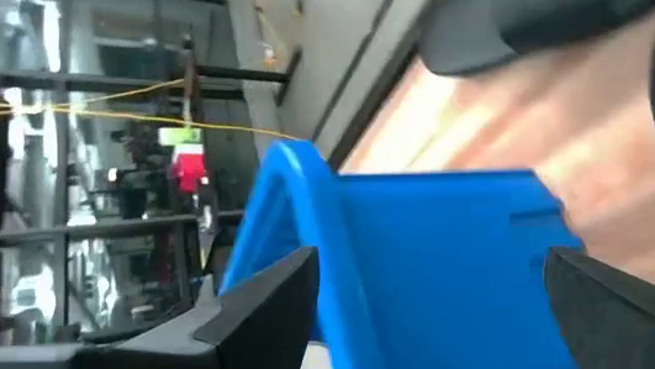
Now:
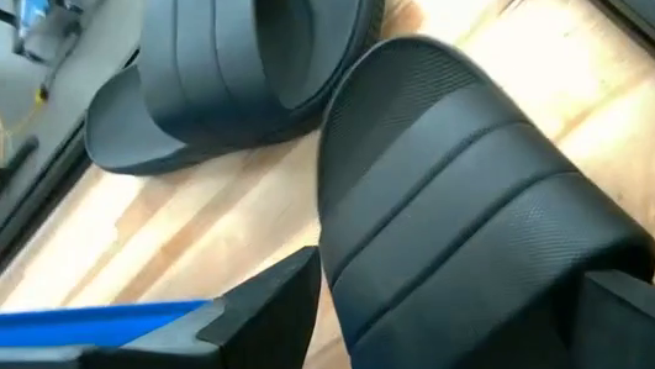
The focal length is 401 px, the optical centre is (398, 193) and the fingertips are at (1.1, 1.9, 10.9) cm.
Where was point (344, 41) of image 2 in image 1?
out of view
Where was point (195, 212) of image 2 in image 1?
[509, 103]
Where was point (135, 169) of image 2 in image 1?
[460, 72]
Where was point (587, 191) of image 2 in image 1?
out of view
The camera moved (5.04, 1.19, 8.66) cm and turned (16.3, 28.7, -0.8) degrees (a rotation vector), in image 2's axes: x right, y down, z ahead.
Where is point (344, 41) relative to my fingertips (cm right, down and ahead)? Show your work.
In image 1: out of view, so can't triangulate
Depth ~ 19.2 cm
Right of the camera = (x - centre x) * depth / focal length = (344 - 398) * 19.2 / 401 = -2.6 cm
Down from the camera = (y - centre y) * depth / focal length = (41 - 193) * 19.2 / 401 = -7.3 cm
From the fingertips = (right, down, depth) - fingertips = (-2.6, -7.3, 19.2) - (1.1, 1.9, 10.9) = (-3.7, -9.2, 8.3) cm
Between the fingers? no
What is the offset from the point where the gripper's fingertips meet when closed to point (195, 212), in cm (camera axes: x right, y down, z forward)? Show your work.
In image 1: (509, 103)
Lens distortion: small
Without the rotation = (509, 103) rotated by (-16.3, -28.7, 0.8) degrees = (303, 221)
Parallax in x = 303 - 195 = 108 px
Pixels from centre = 303 - 398 = -95 px
Depth = (focal length * move right - pixels from centre * move ahead) / parallax = (401 * 5.04 - (-95) * 8.66) / 108 = (2021.04 - (-822.7)) / 108 = 2843.74 / 108 = 26.3 cm
Right of the camera = (x - centre x) * depth / focal length = (195 - 398) * 26.3 / 401 = -13.3 cm
Down from the camera = (y - centre y) * depth / focal length = (212 - 193) * 26.3 / 401 = 1.2 cm
From the fingertips = (right, down, depth) - fingertips = (-13.3, 1.2, 26.3) - (1.1, 1.9, 10.9) = (-14.4, -0.7, 15.4) cm
Between the fingers? no
